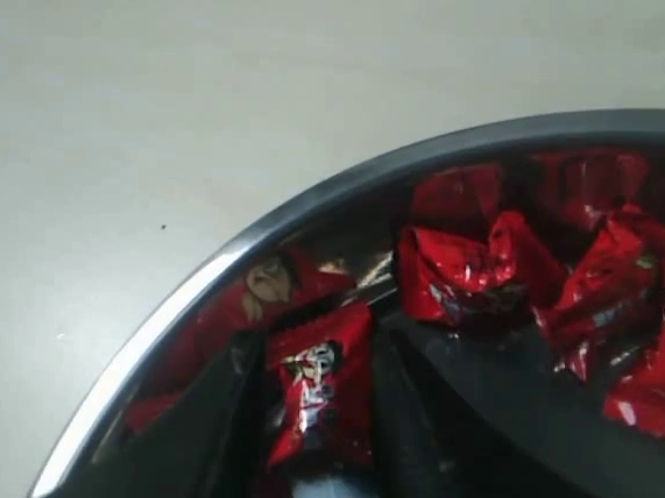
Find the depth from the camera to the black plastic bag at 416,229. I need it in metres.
Black plastic bag not visible
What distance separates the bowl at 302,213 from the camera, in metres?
About 0.136 meters
